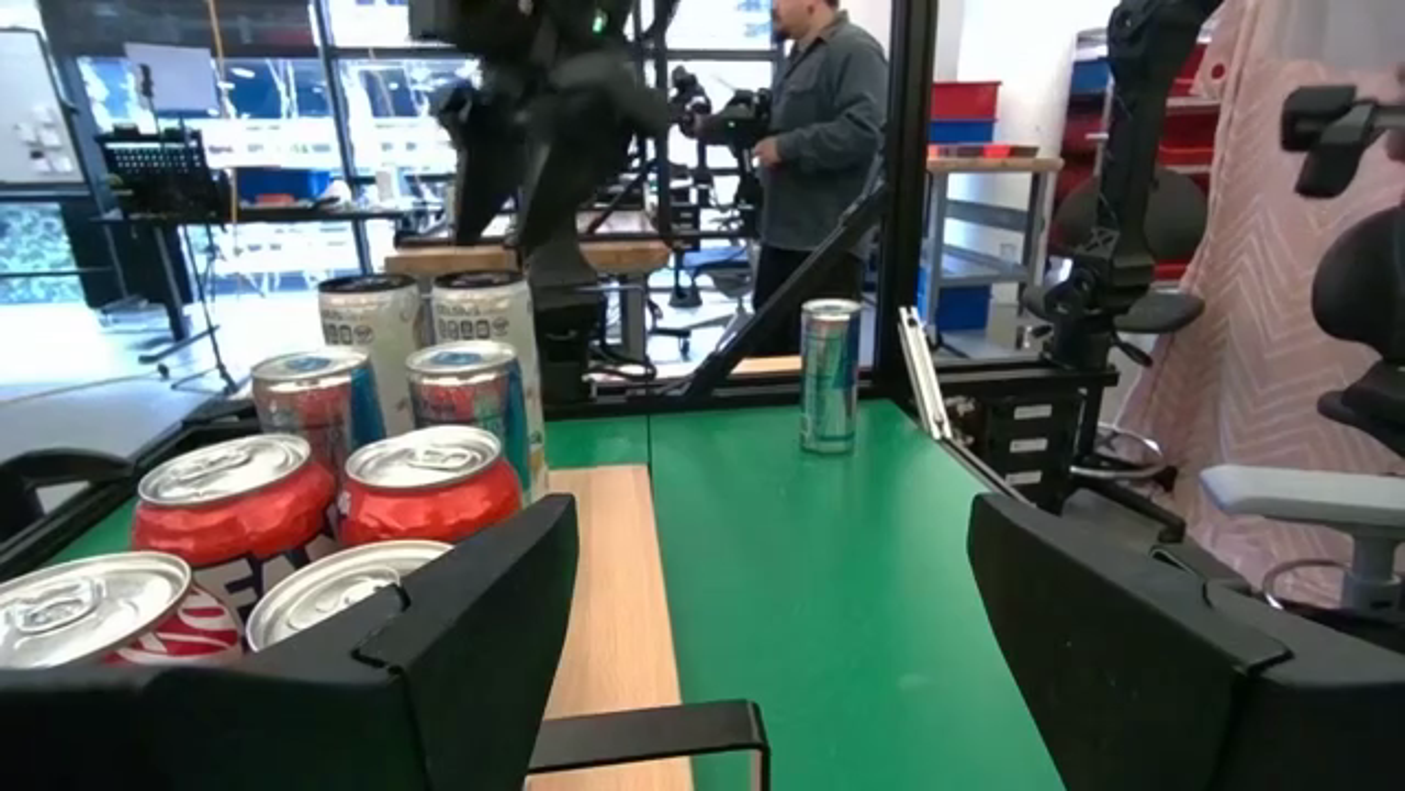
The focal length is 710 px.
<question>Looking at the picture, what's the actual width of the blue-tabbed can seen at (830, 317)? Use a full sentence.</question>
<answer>A gripper closing on the blue-tabbed can seen at (830, 317) needs an opening of about 5.2 cm.</answer>
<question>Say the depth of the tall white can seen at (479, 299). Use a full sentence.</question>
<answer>In camera coordinates, the tall white can seen at (479, 299) has a depth of 40.9 cm.</answer>
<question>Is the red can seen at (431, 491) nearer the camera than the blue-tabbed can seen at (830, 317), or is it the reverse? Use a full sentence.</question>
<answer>The red can seen at (431, 491) and the blue-tabbed can seen at (830, 317) differ in depth, and the closer of them is the red can.</answer>
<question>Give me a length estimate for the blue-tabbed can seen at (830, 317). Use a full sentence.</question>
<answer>Physically, the blue-tabbed can seen at (830, 317) is about 14.7 cm in length.</answer>
